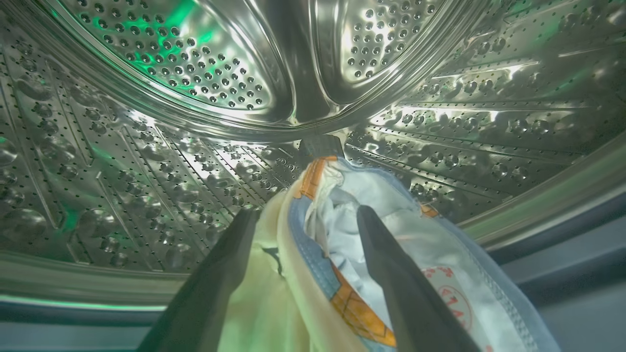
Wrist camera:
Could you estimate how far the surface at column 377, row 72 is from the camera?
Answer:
31.5 cm
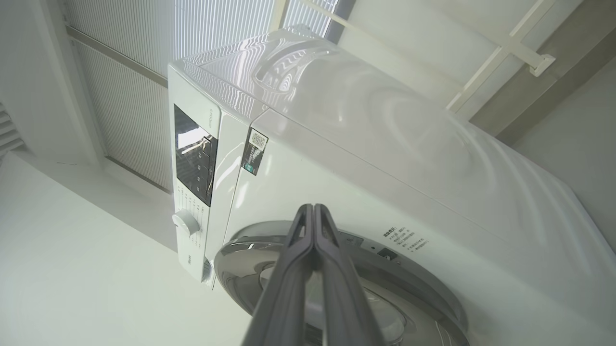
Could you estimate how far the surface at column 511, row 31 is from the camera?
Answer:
78.9 cm
